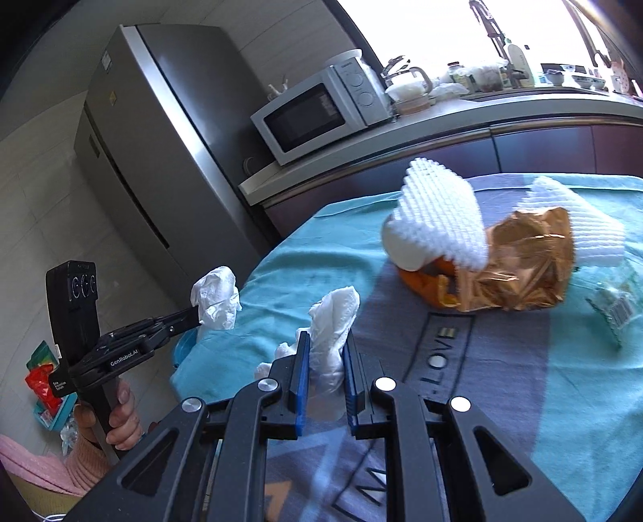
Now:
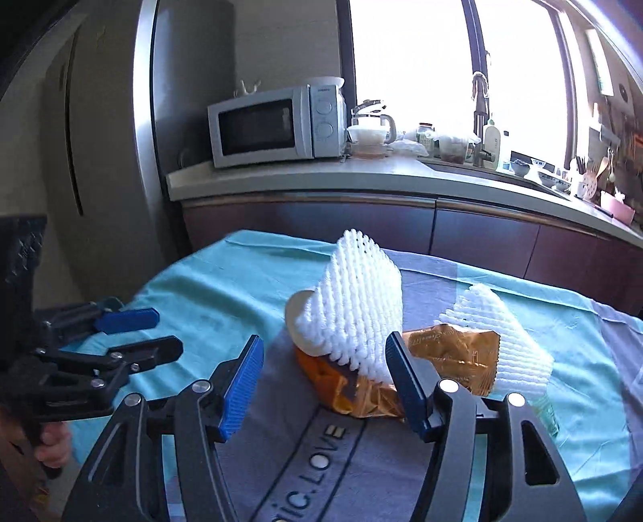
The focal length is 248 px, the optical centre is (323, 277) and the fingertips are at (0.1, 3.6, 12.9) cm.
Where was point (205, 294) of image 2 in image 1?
[308, 260]
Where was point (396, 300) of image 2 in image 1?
[471, 202]
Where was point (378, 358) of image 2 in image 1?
[465, 242]
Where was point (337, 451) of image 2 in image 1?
[452, 349]
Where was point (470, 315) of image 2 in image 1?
[539, 203]
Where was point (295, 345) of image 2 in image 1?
[398, 267]
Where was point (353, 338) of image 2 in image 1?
[440, 228]
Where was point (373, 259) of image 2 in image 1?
[442, 175]
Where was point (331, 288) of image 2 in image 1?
[410, 197]
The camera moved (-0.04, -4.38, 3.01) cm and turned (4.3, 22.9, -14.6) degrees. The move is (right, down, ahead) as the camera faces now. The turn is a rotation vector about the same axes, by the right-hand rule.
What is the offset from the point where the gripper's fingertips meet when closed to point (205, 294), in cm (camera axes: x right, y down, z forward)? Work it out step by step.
Match in image 1: (308, 260)
Lens distortion: too large to triangulate
Depth ≈ 29.1 cm
Right of the camera ≈ -15.2 cm
Down from the camera ≈ 2.1 cm
Offset = (right, down, depth) - fingertips = (-15.2, 2.1, 29.1) - (0.1, 3.6, 12.9) = (-15.3, -1.5, 16.2) cm
Between the fingers? no
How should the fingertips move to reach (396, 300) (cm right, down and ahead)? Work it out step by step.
Match in image 1: (471, 202)
Lens distortion: too large to triangulate
Depth ≈ 19.1 cm
Right of the camera ≈ 5.8 cm
Down from the camera ≈ 1.8 cm
Offset = (right, down, depth) - fingertips = (5.8, 1.8, 19.1) - (0.1, 3.6, 12.9) = (5.7, -1.8, 6.2) cm
Between the fingers? no
